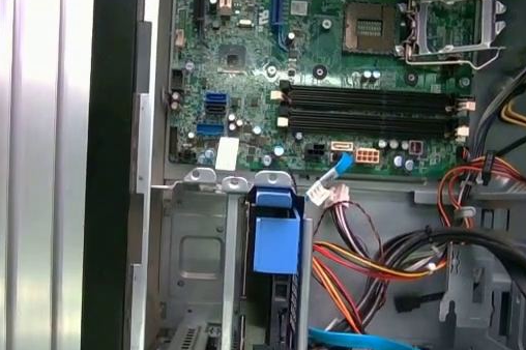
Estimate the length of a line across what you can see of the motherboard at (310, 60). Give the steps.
Actual size ≈ 24.4 cm
Edge pixels: (172, 56), (472, 66)
Apparent size = √((472 - 172)² + (66 - 56)²) = 300 px
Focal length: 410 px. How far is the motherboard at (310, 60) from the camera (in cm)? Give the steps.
Depth = focal length × actual size / apparent size = 410 × 24.4 / 300 = 33.3 cm
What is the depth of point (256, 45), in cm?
33.1
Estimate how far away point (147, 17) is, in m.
0.181
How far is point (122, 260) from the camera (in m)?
0.179
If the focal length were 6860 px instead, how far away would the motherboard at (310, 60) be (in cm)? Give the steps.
Depth = focal length × actual size / apparent size = 6860 × 24.4 / 300 = 557.9 cm
